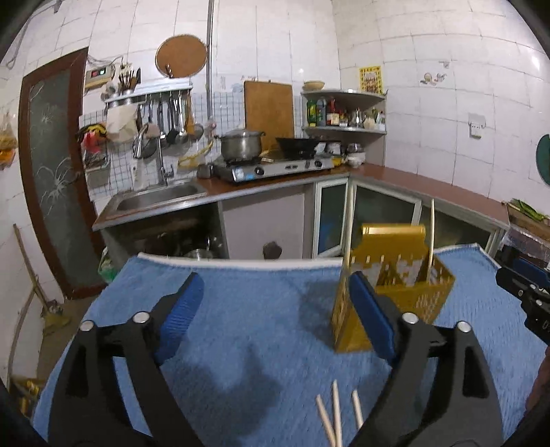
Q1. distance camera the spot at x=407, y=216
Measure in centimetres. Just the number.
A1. 105.6

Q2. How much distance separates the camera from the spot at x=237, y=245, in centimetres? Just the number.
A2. 114.5

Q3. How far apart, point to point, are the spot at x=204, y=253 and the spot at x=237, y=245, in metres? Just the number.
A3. 0.236

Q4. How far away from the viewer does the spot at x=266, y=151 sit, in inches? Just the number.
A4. 62.8

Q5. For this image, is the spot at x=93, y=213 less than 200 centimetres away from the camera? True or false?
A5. True

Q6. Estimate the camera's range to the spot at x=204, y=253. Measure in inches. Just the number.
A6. 47.9

